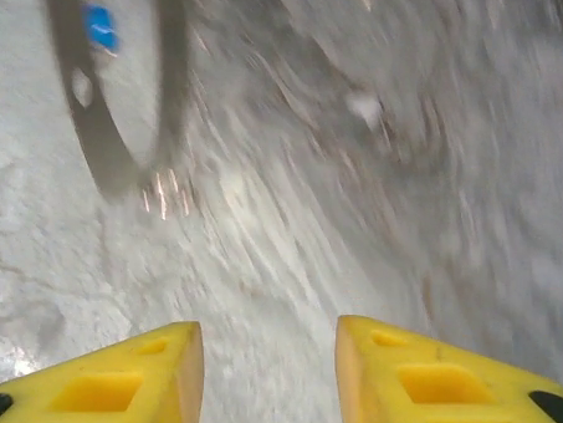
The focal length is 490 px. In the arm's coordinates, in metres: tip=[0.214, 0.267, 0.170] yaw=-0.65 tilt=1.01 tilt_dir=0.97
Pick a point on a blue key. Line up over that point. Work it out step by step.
Blue key: pixel (102, 34)
Going straight down, the gripper lands at: (297, 412)
Error right in the picture ~ -0.125 m
Error up in the picture ~ 0.239 m
Picture right, in the arm's axes = (cos(yaw), sin(yaw)) = (cos(-0.65), sin(-0.65)) = (0.796, -0.605)
Picture up, in the arm's axes = (-sin(yaw), cos(yaw)) = (0.605, 0.796)
Move = error right * picture right + error up * picture up = -0.125 * (0.796, -0.605) + 0.239 * (0.605, 0.796) = (0.045, 0.266) m
New position = tip + move = (0.214, 0.267) + (0.045, 0.266) = (0.259, 0.533) m
Distance to move = sqrt(0.045**2 + 0.266**2) = 0.270 m
Lined up to begin with (within 0.02 m)? 0.270 >= 0.02, so no
